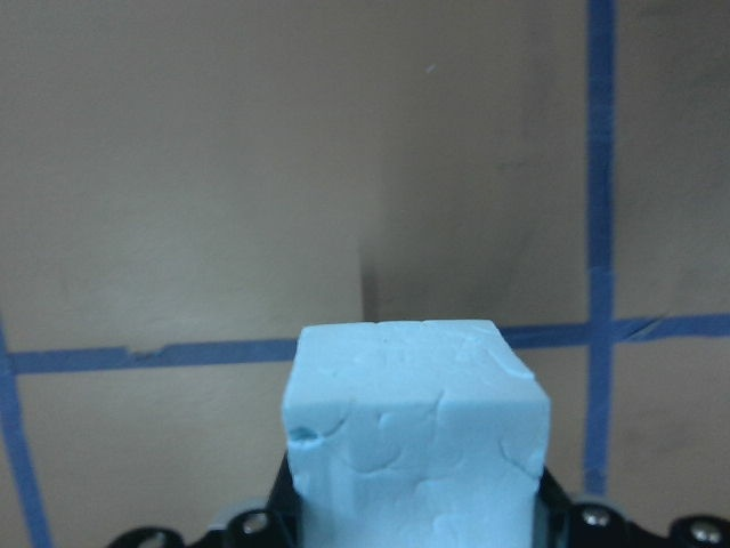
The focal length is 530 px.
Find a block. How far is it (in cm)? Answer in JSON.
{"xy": [416, 421], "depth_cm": 11.5}
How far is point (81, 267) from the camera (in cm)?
20.7
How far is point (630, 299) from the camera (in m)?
0.21
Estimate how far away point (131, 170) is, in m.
0.20
